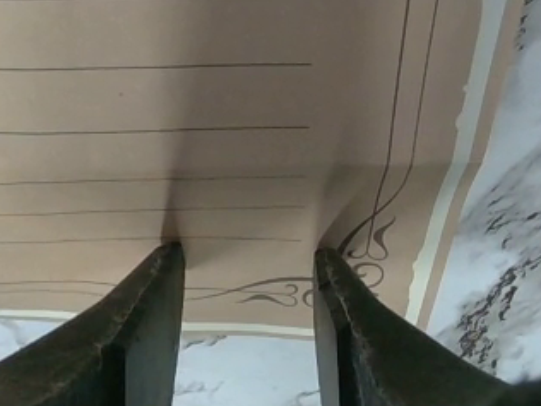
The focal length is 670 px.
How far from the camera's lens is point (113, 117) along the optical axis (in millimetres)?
121

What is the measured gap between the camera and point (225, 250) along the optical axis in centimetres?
14.7

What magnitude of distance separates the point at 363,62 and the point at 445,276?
0.062 m

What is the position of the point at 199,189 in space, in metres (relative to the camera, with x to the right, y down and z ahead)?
(-0.014, -0.003, 0.133)

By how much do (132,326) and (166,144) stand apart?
38mm

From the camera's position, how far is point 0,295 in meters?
0.163

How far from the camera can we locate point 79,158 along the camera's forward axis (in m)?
0.128

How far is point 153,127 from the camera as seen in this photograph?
0.122m

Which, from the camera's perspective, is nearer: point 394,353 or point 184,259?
point 394,353

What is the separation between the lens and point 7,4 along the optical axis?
0.344 feet

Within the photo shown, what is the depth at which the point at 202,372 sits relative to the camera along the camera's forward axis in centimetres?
18.8

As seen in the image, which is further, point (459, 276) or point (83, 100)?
point (459, 276)

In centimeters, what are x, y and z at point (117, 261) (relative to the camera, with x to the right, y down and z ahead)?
(-3.4, 1.3, 15.1)

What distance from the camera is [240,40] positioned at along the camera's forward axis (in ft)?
0.356

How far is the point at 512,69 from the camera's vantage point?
0.369 feet

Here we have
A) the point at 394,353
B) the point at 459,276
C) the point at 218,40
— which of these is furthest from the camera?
the point at 459,276

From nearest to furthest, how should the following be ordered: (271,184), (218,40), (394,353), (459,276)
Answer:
(394,353)
(218,40)
(271,184)
(459,276)

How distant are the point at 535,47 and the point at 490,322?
7.8 cm

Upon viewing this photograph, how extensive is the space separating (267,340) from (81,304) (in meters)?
0.048

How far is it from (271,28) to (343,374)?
0.054m

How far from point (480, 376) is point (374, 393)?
0.014m

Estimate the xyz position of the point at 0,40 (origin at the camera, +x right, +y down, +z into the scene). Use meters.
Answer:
(-0.044, -0.027, 0.109)
